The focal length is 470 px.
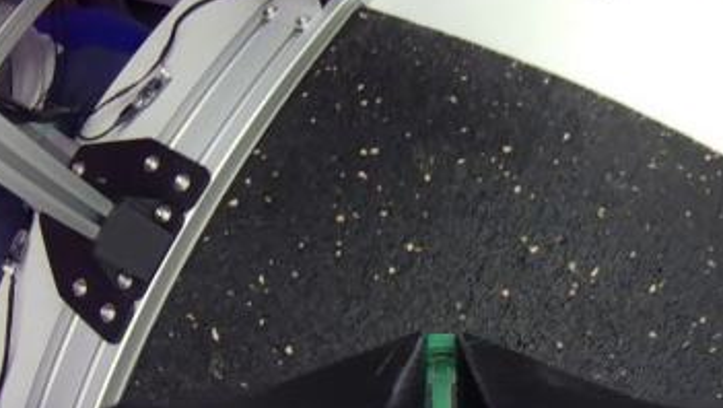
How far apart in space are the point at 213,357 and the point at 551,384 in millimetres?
315

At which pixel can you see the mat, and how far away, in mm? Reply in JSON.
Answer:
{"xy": [526, 182], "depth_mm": 348}

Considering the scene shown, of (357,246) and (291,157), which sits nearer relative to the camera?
(357,246)

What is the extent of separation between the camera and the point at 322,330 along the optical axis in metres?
0.325

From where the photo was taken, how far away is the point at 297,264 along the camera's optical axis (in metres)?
0.347

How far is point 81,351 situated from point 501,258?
0.343 m

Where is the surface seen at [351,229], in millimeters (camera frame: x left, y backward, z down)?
(8, -352, 19)

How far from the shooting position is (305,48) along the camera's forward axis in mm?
401

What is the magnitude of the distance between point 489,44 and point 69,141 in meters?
0.426

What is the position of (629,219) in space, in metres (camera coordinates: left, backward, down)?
(-0.208, -0.324, 0.011)

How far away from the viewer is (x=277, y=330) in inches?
12.98

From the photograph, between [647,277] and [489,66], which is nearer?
[647,277]

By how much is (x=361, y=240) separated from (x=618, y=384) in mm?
218

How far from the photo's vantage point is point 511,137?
365 millimetres

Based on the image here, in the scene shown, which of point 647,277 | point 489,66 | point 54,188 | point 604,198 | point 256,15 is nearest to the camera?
point 54,188

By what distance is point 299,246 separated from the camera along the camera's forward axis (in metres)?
0.352

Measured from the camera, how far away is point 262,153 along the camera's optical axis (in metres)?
0.389

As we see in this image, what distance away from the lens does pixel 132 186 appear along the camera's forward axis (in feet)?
1.170
